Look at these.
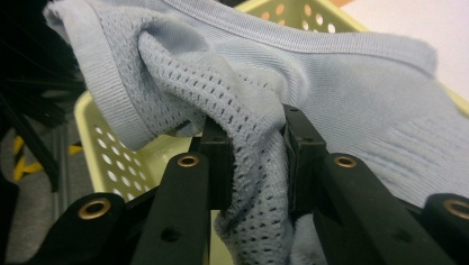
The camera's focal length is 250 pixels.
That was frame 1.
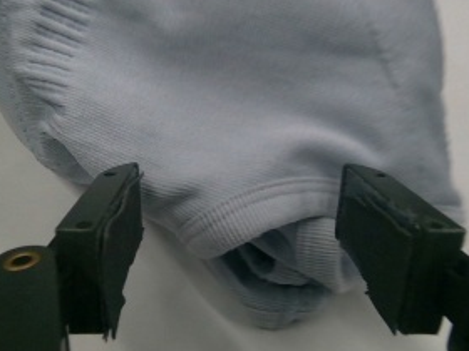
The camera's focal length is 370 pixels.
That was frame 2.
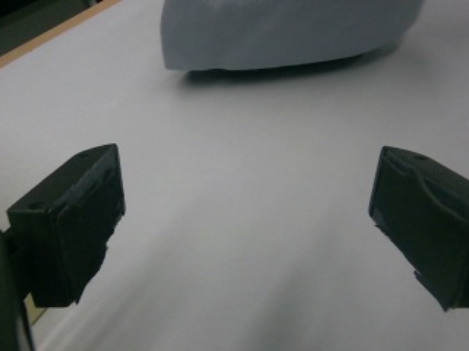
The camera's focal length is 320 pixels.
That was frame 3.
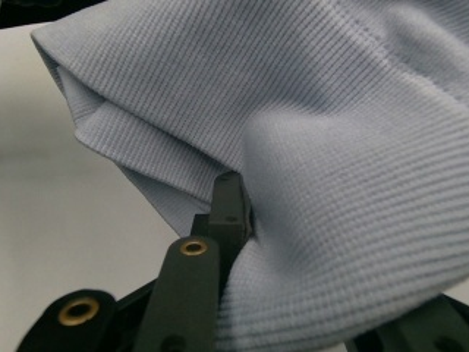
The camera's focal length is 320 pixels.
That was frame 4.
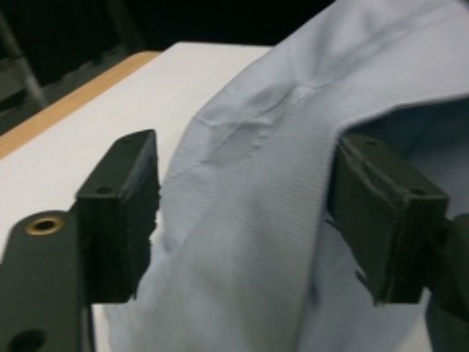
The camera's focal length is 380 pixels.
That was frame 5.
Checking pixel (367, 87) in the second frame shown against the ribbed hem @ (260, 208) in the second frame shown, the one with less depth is the ribbed hem @ (260, 208) in the second frame shown.
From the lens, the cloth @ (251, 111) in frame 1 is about 9 cm away.
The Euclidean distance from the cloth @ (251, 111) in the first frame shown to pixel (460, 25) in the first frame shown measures 30 cm.
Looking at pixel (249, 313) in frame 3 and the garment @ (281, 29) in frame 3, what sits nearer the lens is pixel (249, 313) in frame 3.
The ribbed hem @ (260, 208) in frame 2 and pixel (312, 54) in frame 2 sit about 7 cm from each other.
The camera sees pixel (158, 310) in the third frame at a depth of 15 cm.
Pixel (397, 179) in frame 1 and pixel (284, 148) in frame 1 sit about 5 cm from each other.
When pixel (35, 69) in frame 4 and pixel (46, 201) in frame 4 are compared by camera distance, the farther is pixel (35, 69) in frame 4.
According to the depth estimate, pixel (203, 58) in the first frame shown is 11 cm from the camera.
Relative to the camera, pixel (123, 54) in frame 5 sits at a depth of 252 cm.
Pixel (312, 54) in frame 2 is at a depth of 14 cm.
